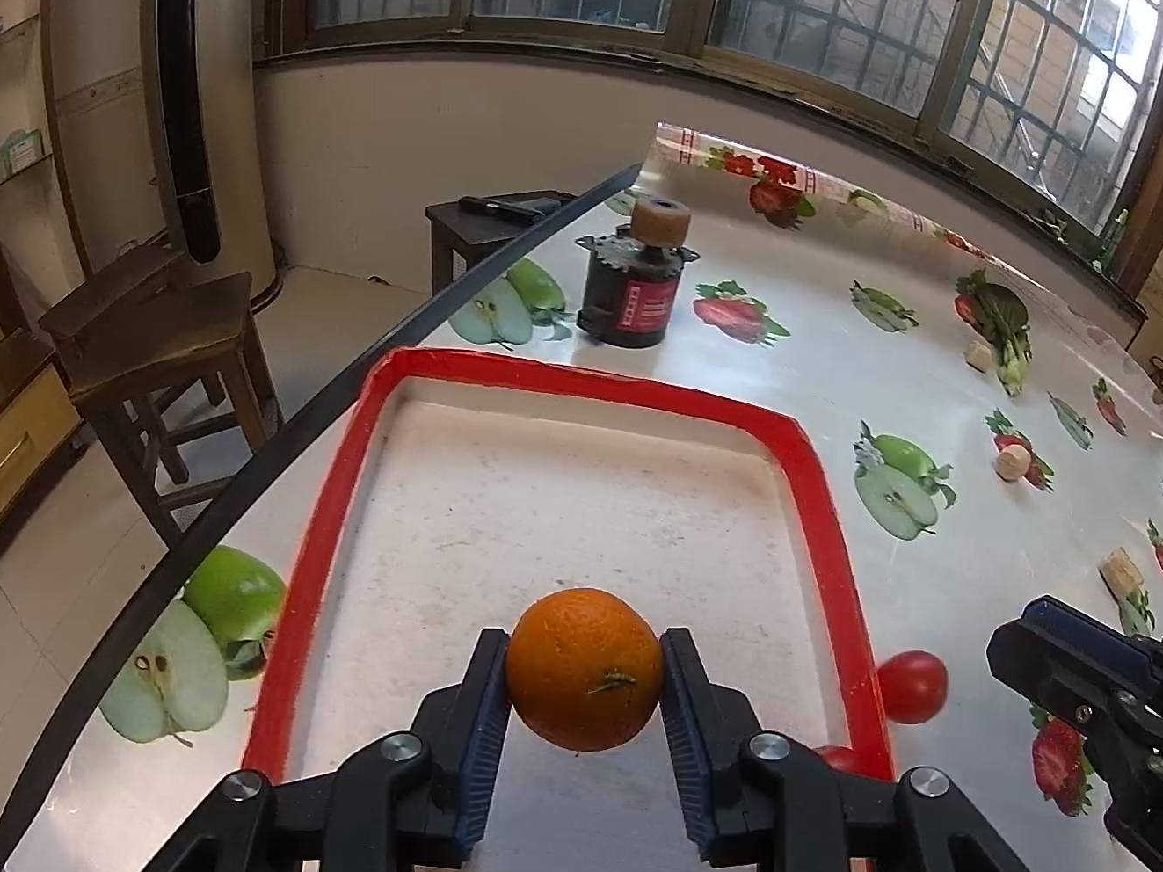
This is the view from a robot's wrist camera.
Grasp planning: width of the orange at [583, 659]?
3.2 cm
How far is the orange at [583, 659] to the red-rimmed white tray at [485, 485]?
13.8 cm
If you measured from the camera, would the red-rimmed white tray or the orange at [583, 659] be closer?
The orange
